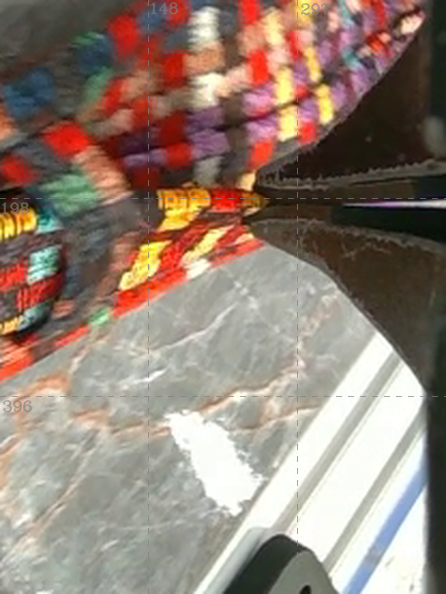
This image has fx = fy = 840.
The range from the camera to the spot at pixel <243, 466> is 222 millimeters.
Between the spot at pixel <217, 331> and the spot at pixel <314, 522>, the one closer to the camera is the spot at pixel <217, 331>.
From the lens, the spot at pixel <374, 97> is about 91 millimeters away.
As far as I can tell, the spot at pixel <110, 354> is 181 millimeters from the camera.
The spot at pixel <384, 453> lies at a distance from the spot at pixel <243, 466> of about 66 millimeters.
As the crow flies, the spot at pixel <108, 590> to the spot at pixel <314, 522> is 74 millimeters.
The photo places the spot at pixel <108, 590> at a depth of 195 millimeters.
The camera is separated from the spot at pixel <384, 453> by 270 millimeters.
